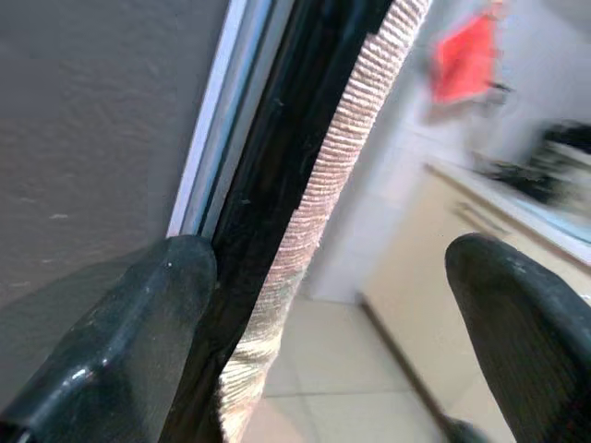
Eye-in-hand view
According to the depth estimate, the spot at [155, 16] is 7.8 centimetres from the camera.
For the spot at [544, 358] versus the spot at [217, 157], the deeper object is the spot at [217, 157].
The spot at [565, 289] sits 6.9 centimetres from the camera.
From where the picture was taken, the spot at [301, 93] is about 7.9 centimetres away.
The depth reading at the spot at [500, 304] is 7.6 centimetres.
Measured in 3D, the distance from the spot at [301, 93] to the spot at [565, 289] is 6.4 centimetres.
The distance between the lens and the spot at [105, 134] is 8.6 centimetres.
